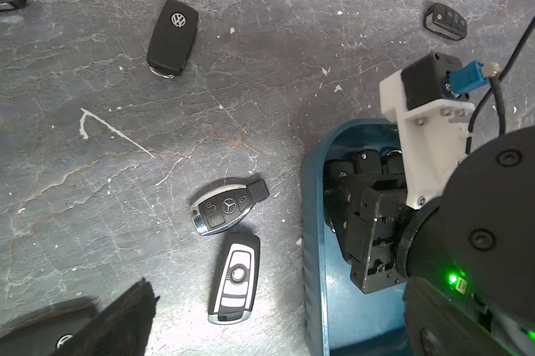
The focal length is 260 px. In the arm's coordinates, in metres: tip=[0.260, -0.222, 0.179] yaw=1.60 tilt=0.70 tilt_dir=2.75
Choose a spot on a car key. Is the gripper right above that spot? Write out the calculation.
Car key: pixel (224, 205)
Spot straight below the gripper: (224, 236)
Error right in the picture ≈ -0.001 m
Error up in the picture ≈ 0.026 m
Picture right, in the arm's axes = (cos(yaw), sin(yaw)) = (cos(1.60), sin(1.60)) = (-0.029, 1.000)
Picture up, in the arm's axes = (-sin(yaw), cos(yaw)) = (-1.000, -0.029)
Move = error right * picture right + error up * picture up = -0.001 * (-0.029, 1.000) + 0.026 * (-1.000, -0.029) = (-0.026, -0.002) m
Goal = tip + move = (0.260, -0.222) + (-0.026, -0.002) = (0.234, -0.224) m
Distance to move = sqrt((-0.026)^2 + (-0.002)^2) = 0.026 m
Lined up (within 0.02 m)? 0.026 >= 0.02, so no
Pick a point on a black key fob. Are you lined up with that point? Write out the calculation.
Black key fob: pixel (172, 39)
Spot straight below the gripper: (224, 236)
Error right in the picture ≈ -0.053 m
Error up in the picture ≈ 0.168 m
Picture right, in the arm's axes = (cos(yaw), sin(yaw)) = (cos(1.60), sin(1.60)) = (-0.029, 1.000)
Picture up, in the arm's axes = (-sin(yaw), cos(yaw)) = (-1.000, -0.029)
Move = error right * picture right + error up * picture up = -0.053 * (-0.029, 1.000) + 0.168 * (-1.000, -0.029) = (-0.166, -0.058) m
Goal = tip + move = (0.260, -0.222) + (-0.166, -0.058) = (0.094, -0.280) m
Distance to move = sqrt((-0.166)^2 + (-0.058)^2) = 0.176 m
Lined up (within 0.02 m)? 0.176 >= 0.02, so no
